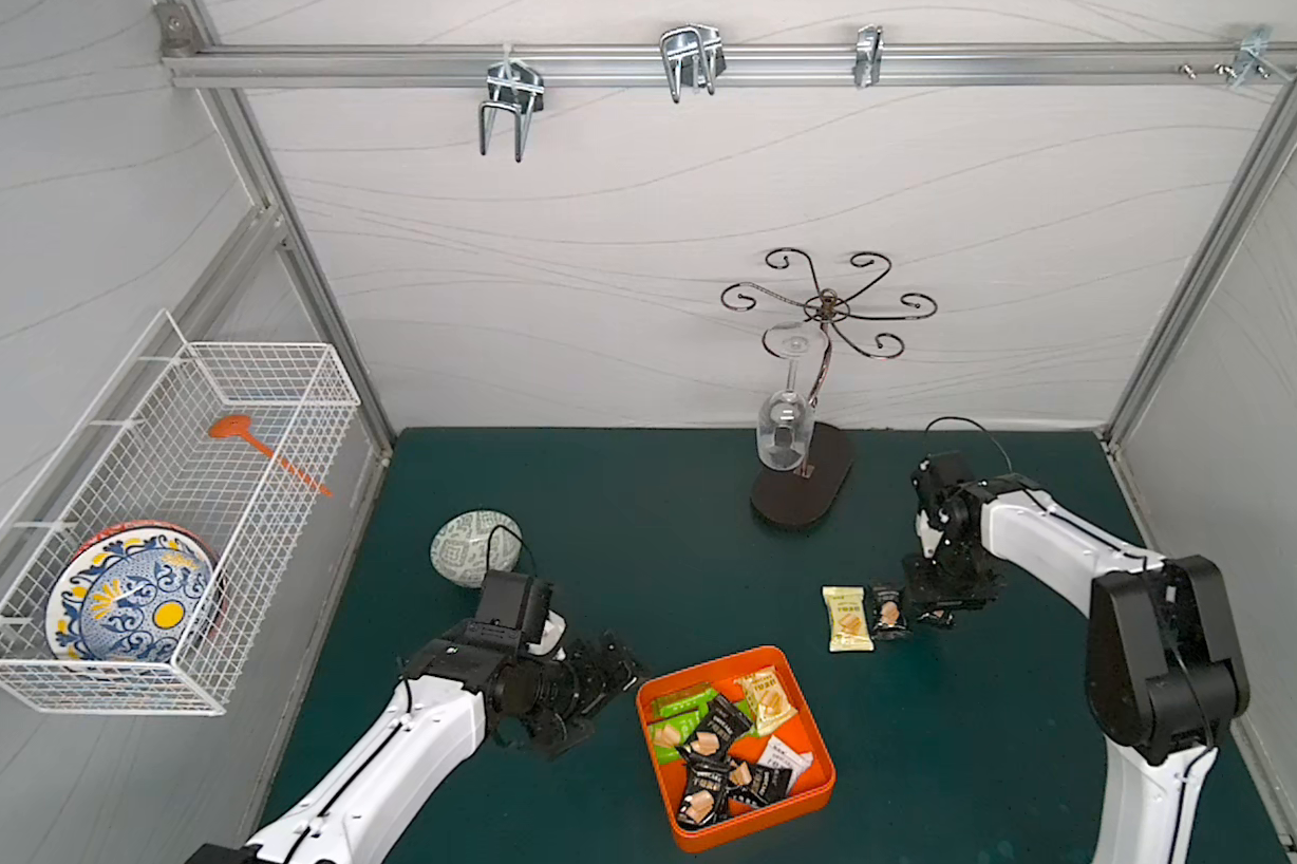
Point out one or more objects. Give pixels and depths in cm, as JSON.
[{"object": "clear wine glass", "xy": [787, 424], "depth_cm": 96.6}, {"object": "black scrolled glass stand", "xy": [794, 498], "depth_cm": 115.3}]
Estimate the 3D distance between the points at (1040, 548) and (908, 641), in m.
0.377
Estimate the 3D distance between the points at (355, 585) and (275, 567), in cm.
40.7
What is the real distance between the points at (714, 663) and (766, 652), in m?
0.064
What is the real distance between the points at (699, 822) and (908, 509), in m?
0.553
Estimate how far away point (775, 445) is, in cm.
96.2
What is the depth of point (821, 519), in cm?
111.8
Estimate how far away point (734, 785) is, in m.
0.845
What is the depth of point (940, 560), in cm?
85.2
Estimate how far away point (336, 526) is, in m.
1.178
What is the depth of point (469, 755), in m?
0.588
